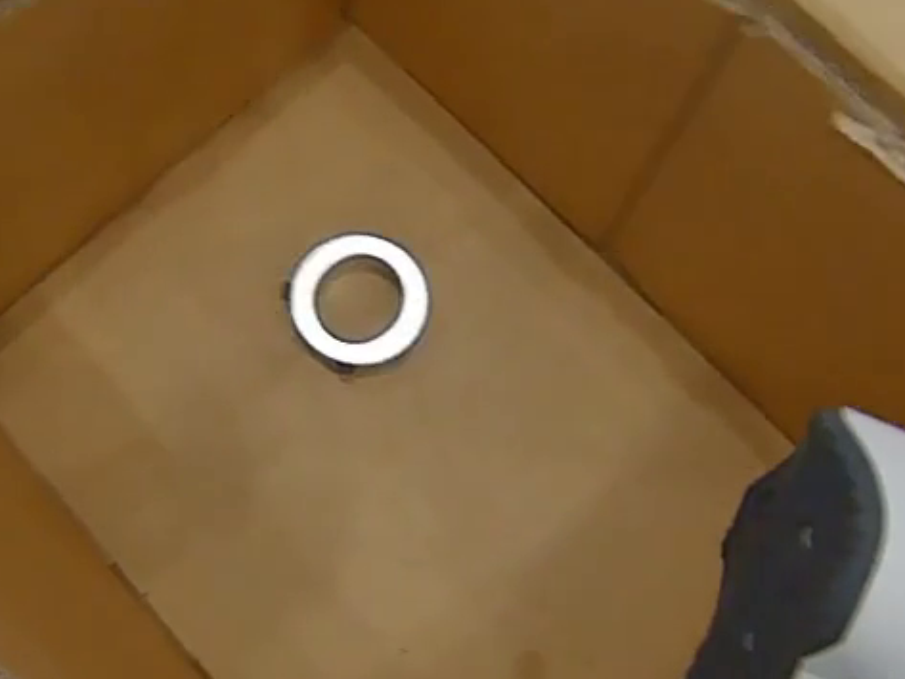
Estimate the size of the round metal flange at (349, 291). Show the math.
Actual size ≈ 5.3 cm
Opposite edges: (309, 251), (409, 351)
Size in the image = √((409 - 309)² + (351 - 251)²) = 141 px
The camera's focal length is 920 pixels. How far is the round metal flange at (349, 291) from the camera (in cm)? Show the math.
Distance = focal length × actual size / size in the image = 920 × 5.3 / 141 = 34.6 cm
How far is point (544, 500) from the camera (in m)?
0.333
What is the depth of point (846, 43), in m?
0.189
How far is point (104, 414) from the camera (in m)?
0.353
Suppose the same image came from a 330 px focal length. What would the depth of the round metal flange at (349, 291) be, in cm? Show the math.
Distance = focal length × actual size / size in the image = 330 × 5.3 / 141 = 12.4 cm
